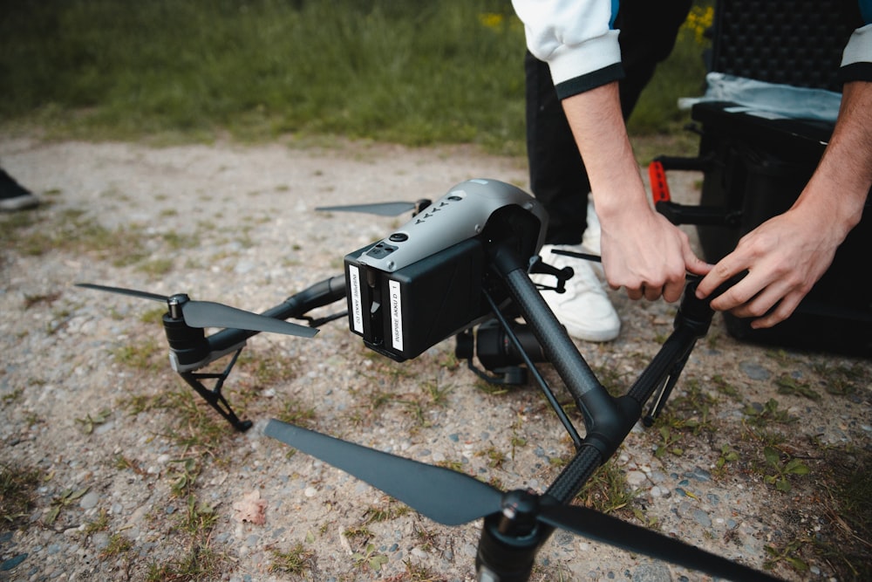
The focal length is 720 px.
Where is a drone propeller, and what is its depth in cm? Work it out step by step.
Location: (214, 312)
Opposite edges: (76, 284), (313, 335)
Apparent size = sqrt((313 - 76)^2 + (335 - 284)^2) = 242 px
Physical size ≈ 30.3 cm
Depth = focal length * physical size / apparent size = 720 * 30.3 / 242 = 90.1 cm
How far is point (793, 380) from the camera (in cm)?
110.2
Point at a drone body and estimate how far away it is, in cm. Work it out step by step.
Location: (438, 267)
Opposite edges: (357, 333), (527, 194)
Apparent size = sqrt((527 - 357)^2 + (333 - 194)^2) = 220 px
Physical size ≈ 26.4 cm
Depth = focal length * physical size / apparent size = 720 * 26.4 / 220 = 86.4 cm
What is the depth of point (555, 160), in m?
1.23
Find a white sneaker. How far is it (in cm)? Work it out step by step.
Location: (579, 298)
Opposite edges: (546, 244), (606, 340)
Apparent size = sqrt((606 - 546)^2 + (340 - 244)^2) = 113 px
Physical size ≈ 19.1 cm
Depth = focal length * physical size / apparent size = 720 * 19.1 / 113 = 121.7 cm
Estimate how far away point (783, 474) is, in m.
0.94
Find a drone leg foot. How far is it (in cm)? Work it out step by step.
Location: (217, 394)
Opposite edges: (203, 373), (243, 432)
Apparent size = sqrt((243 - 203)^2 + (432 - 373)^2) = 71 px
Physical size ≈ 9.7 cm
Depth = focal length * physical size / apparent size = 720 * 9.7 / 71 = 98.4 cm
